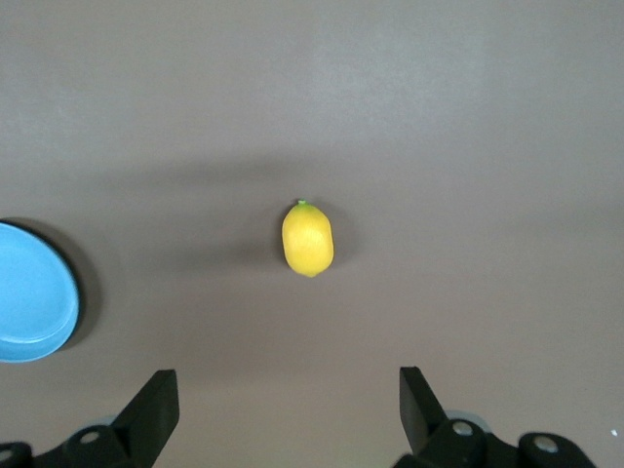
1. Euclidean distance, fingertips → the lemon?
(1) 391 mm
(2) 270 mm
2
